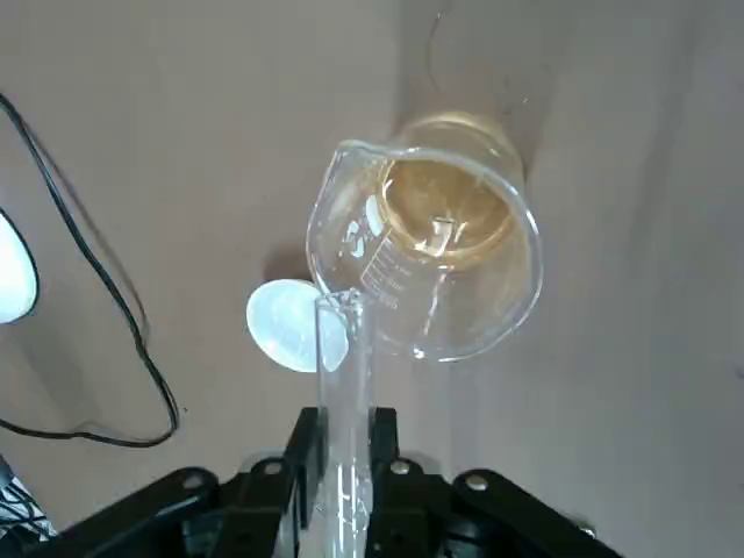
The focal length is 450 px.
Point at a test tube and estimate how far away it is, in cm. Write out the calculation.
Position in the image: (344, 314)
Opposite edges: (322, 423), (369, 423)
Size in the image = 369 - 322 = 47 px
Physical size ≈ 1.5 cm
Distance from the camera = focal length · physical size / size in the image = 450 · 1.5 / 47 = 14.4 cm
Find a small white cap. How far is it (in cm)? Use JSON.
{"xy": [280, 308], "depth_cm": 27.4}
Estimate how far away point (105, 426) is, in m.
0.436
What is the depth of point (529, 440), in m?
0.304
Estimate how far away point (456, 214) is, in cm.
22.6
